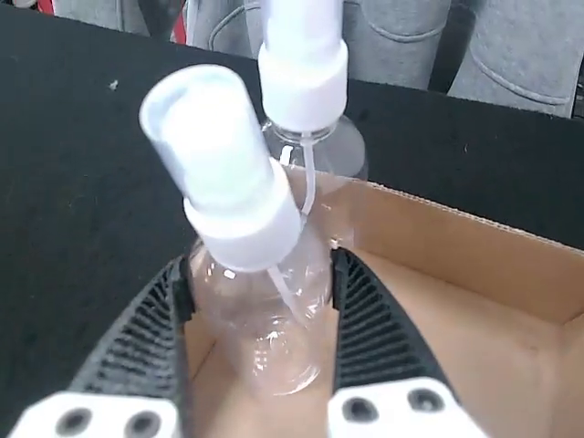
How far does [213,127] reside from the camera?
0.227 feet

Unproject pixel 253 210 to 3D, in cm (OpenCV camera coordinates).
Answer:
(-0.7, -0.1, 8.4)

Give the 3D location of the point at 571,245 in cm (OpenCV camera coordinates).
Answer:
(14.1, 1.6, 20.6)

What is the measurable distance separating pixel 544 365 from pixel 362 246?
0.092 metres

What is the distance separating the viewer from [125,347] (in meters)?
0.088

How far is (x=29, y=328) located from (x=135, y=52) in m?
0.220

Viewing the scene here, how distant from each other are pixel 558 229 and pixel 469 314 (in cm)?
6.9

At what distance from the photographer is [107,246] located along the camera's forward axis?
22.8 cm

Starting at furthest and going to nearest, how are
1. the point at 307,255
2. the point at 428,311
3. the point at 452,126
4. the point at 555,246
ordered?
1. the point at 452,126
2. the point at 428,311
3. the point at 555,246
4. the point at 307,255

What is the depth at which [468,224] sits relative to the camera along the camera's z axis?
0.556 feet

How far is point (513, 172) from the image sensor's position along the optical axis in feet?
0.771

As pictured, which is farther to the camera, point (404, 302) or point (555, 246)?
point (404, 302)

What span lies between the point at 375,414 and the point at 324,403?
0.359 feet

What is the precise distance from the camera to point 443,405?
0.252 feet

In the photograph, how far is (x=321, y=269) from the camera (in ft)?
0.393

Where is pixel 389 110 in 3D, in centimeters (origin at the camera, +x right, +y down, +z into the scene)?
(6.6, -6.7, 27.0)

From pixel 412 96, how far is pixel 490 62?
15.6 cm

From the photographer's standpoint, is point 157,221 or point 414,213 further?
point 157,221

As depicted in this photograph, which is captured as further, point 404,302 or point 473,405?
point 404,302

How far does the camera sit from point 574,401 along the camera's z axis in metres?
0.161

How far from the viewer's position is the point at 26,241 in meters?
0.234

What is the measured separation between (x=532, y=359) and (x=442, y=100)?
0.535ft

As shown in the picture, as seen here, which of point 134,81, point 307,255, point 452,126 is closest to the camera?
point 307,255
